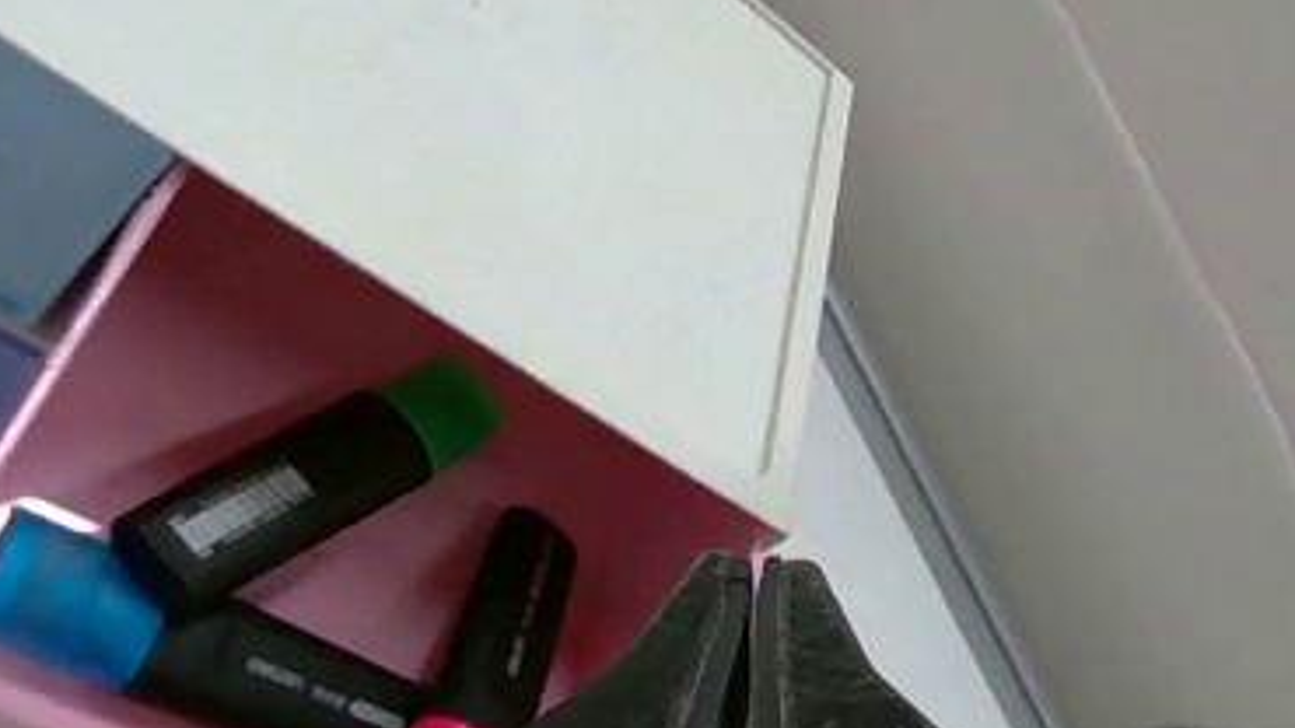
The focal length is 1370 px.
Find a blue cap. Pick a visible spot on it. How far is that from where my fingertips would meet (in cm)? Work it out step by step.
Where the fingertips would meet: at (757, 582), depth ≈ 14.9 cm
Blue cap: at (50, 596), depth ≈ 25.7 cm
Forward = object depth - fingertip depth = 25.7 - 14.9 = 10.8 cm
Right of the fingertips ≈ -13.8 cm
Down from the fingertips ≈ 1.5 cm
Total distance = √(forward² + right² + down²) = √(10.8² + (-13.8)² + 1.5²) = 17.6 cm
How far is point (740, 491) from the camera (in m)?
0.310
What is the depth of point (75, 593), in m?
0.260
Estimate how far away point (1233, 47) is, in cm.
56.5
